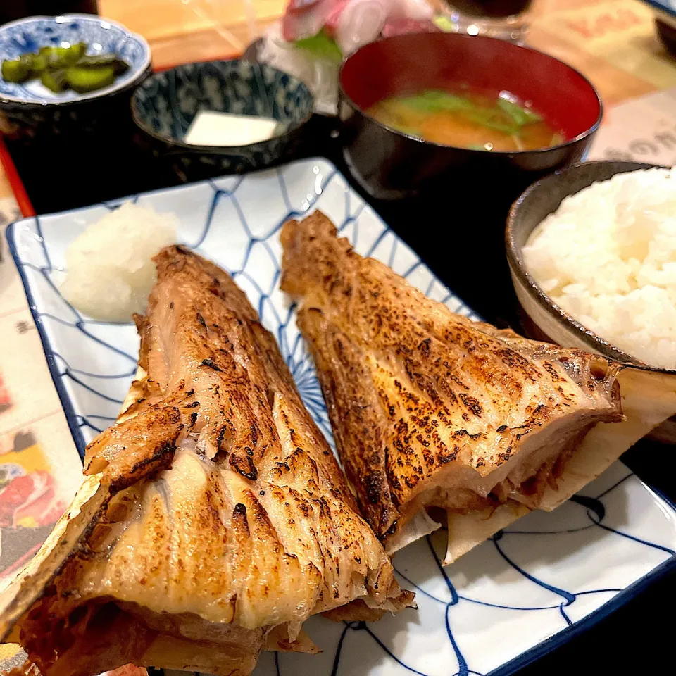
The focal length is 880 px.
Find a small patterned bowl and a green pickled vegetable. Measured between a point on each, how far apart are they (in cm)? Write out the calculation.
Small patterned bowl: at (226, 96), depth ≈ 45.4 cm
Green pickled vegetable: at (104, 61), depth ≈ 43.5 cm
Offset across the image ≈ 5.9 cm
Depth offset = 45.4 − 43.5 = 1.9 cm
Straight-line distance = √(offset across the image² + depth offset²) = √(5.9² + 1.9²) = 6.2 cm
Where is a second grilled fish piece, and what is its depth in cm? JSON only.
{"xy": [434, 392], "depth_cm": 29.6}
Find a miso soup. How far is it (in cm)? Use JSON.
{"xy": [467, 120], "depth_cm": 42.8}
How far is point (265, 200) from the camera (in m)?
0.40
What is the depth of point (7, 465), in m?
0.32
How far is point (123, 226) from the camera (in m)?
0.36
